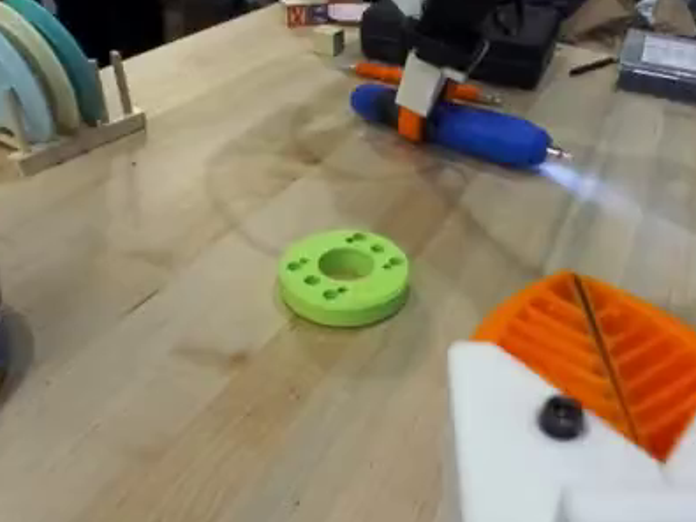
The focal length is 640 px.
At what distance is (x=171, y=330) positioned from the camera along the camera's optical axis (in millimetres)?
412

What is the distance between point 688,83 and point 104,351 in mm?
704

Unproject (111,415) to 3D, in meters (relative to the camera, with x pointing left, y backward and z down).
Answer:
(0.124, -0.359, 0.082)

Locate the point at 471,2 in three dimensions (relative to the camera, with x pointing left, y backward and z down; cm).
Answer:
(-10.2, -51.9, -21.2)

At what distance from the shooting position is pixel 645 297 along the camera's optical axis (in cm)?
44.6

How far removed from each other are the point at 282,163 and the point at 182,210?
0.111 m

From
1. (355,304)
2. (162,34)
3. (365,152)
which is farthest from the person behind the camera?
(162,34)

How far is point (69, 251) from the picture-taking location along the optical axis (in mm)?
478

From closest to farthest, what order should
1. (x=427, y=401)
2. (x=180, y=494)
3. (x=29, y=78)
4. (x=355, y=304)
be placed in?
(x=180, y=494) → (x=427, y=401) → (x=355, y=304) → (x=29, y=78)

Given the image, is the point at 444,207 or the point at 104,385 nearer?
the point at 104,385

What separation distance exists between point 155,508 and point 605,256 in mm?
358

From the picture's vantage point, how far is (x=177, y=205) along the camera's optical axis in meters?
0.531

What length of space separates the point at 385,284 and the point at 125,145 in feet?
1.038

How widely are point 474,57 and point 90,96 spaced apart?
0.331m

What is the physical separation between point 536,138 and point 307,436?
1.191 feet

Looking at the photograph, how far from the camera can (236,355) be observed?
396 millimetres

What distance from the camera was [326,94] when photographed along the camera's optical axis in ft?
2.374

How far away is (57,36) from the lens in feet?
1.825

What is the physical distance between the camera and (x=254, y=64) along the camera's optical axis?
790mm

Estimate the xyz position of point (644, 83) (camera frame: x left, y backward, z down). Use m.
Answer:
(-0.366, -0.759, -0.220)

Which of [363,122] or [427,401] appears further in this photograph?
[363,122]

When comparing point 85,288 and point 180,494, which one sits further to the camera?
point 85,288

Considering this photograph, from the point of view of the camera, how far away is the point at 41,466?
33.3cm
